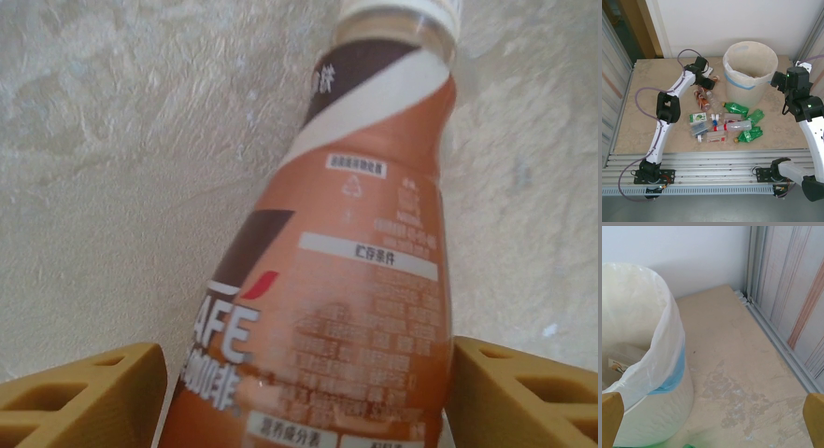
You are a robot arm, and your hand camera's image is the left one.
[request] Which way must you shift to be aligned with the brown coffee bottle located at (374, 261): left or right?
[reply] Right.
